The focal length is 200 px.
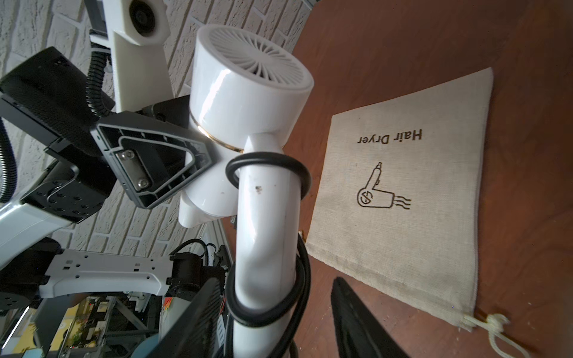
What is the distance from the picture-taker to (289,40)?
66.2 cm

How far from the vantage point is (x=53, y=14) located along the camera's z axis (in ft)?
1.492

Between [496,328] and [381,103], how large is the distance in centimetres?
26.2

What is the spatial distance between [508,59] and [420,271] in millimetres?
221

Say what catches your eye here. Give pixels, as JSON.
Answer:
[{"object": "cord", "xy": [266, 161]}]

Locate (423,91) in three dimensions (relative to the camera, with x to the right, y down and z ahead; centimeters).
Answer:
(19.0, -10.3, 26.2)

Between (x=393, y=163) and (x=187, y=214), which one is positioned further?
(x=393, y=163)

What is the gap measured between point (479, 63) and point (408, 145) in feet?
0.337

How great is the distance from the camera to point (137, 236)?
0.702 meters

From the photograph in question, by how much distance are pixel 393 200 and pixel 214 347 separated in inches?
17.75

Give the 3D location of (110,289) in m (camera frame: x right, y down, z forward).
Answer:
(-0.322, 0.204, 0.387)

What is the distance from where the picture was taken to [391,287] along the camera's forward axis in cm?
23.2

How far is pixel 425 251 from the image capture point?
21.5 centimetres

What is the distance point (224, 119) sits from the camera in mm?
116

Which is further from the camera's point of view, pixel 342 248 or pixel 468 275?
pixel 342 248

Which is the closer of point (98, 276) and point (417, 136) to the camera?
point (417, 136)

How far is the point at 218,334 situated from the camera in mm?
441

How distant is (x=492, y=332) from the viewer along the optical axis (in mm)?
165
